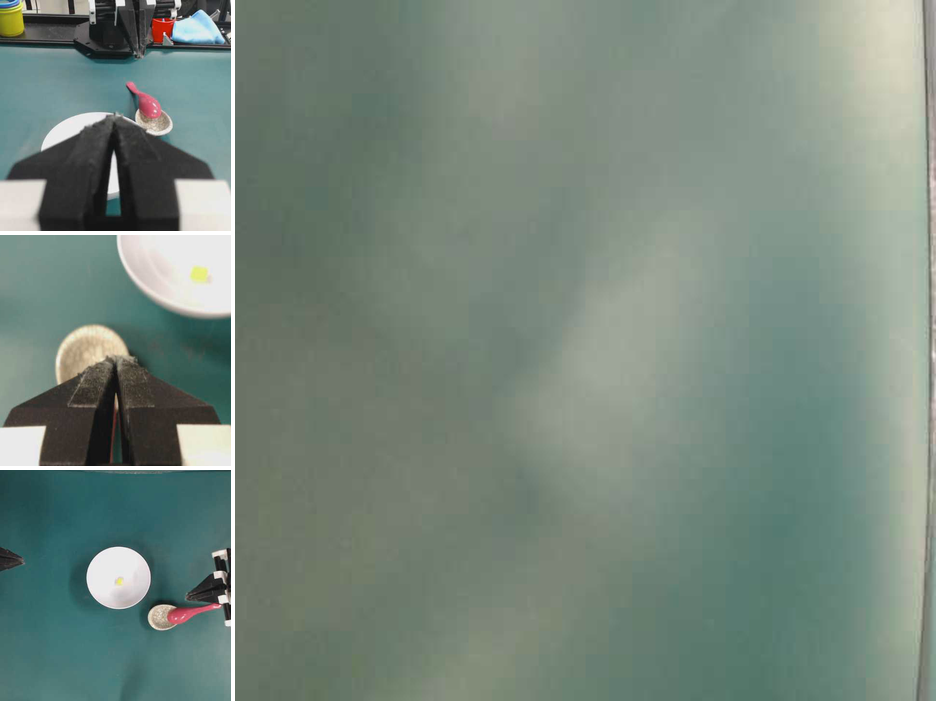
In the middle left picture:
Q: From this photo, how wide is the block at pixel (199,274)?
(A) 1.6 cm
(B) 2.9 cm
A: A
